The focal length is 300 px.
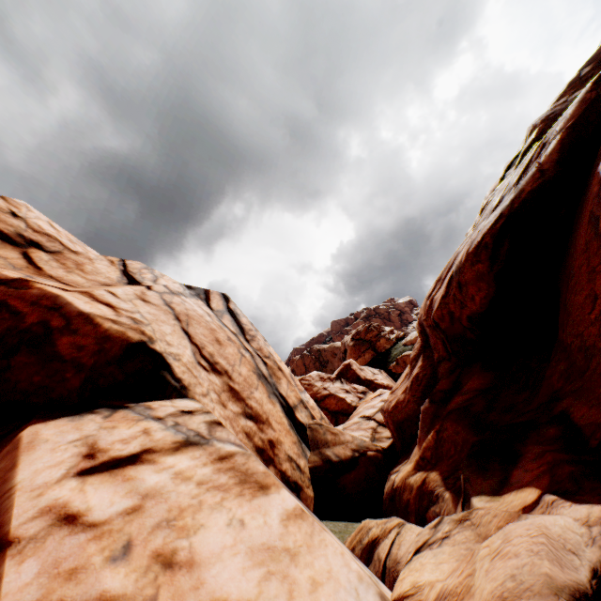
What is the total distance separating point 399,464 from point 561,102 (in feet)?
51.1

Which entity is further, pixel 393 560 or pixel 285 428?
pixel 285 428

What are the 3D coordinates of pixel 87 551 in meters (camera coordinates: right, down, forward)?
(-2.73, 3.23, 3.86)

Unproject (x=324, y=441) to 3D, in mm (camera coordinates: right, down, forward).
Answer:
(1138, 6717, 14281)

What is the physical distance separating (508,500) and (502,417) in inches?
127

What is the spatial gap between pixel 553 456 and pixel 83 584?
5989 millimetres

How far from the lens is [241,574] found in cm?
392

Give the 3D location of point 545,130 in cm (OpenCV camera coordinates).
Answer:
(890, -620, 1093)

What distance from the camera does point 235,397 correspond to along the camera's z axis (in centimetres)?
1168

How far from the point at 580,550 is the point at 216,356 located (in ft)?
37.3

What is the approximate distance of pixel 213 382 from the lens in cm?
1097

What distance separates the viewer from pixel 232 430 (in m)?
10.1

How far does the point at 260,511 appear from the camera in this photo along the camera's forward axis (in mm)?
4934

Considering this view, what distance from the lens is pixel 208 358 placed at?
1176 centimetres

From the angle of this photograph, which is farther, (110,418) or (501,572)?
(110,418)

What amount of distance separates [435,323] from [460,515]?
19.9 feet

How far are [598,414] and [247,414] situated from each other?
10142mm

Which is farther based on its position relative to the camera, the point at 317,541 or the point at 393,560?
the point at 393,560

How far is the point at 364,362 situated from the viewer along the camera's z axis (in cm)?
6881

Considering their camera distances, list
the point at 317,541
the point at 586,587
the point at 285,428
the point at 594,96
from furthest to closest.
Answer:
the point at 285,428 > the point at 594,96 > the point at 317,541 > the point at 586,587

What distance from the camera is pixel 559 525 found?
2805mm

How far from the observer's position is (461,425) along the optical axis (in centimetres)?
777

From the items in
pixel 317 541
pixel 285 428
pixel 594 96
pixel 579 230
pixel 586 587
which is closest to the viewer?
pixel 586 587
